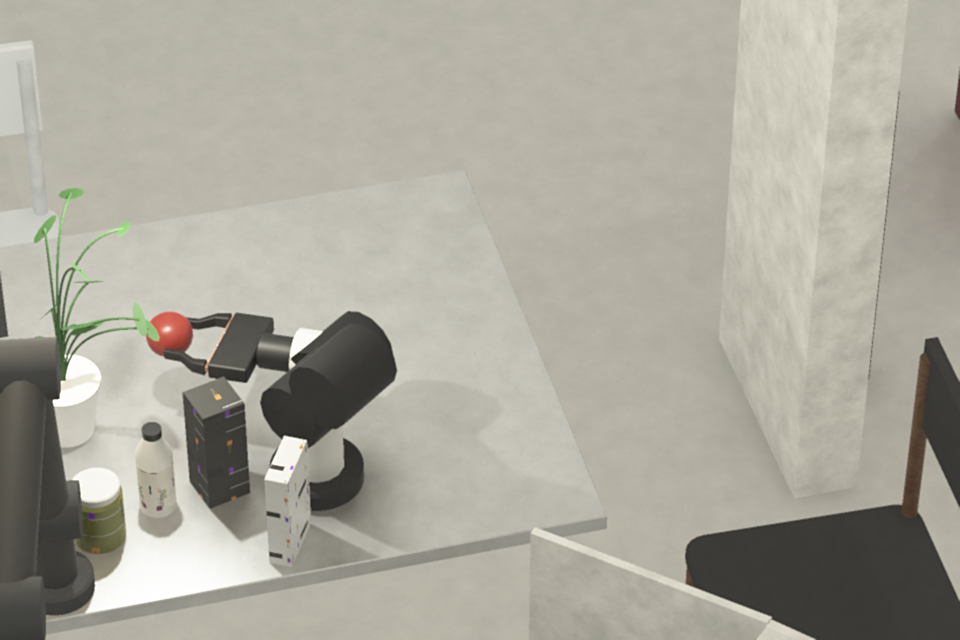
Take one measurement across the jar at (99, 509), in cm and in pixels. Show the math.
Physical size ≈ 12.9 cm
Opposite edges: (98, 468), (101, 553)
Apparent size = √((101 - 98)² + (553 - 468)²) = 85 px
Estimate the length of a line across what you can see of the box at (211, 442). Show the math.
Physical size ≈ 9.1 cm
Opposite edges: (187, 445), (246, 440)
Apparent size = √((246 - 187)² + (445 - 440)²) = 59 px
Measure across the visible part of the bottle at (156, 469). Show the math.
Physical size ≈ 5.5 cm
Opposite edges: (136, 471), (173, 468)
Apparent size = √((173 - 136)² + (471 - 468)²) = 37 px
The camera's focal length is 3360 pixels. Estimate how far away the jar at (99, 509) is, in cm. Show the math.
Depth = focal length × physical size / apparent size = 3360 × 12.9 / 85 = 509.9 cm
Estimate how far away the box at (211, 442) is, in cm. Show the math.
Depth = focal length × physical size / apparent size = 3360 × 9.1 / 59 = 518.2 cm
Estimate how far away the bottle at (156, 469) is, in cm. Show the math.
Depth = focal length × physical size / apparent size = 3360 × 5.5 / 37 = 499.5 cm
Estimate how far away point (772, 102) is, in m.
6.129
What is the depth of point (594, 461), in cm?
652.0
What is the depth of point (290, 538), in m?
4.953
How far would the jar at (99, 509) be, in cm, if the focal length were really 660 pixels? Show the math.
Depth = focal length × physical size / apparent size = 660 × 12.9 / 85 = 100.2 cm
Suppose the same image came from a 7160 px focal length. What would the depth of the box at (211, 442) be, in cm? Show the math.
Depth = focal length × physical size / apparent size = 7160 × 9.1 / 59 = 1104.3 cm
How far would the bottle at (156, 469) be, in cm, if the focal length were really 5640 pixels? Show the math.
Depth = focal length × physical size / apparent size = 5640 × 5.5 / 37 = 838.4 cm
